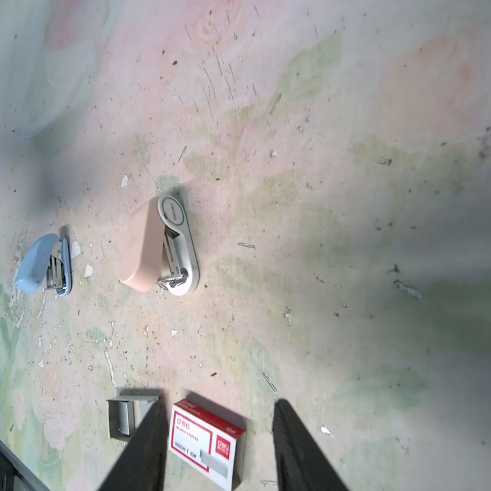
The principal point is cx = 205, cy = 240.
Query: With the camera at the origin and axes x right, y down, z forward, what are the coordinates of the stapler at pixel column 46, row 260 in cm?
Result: (-17.2, 0.3, 28.0)
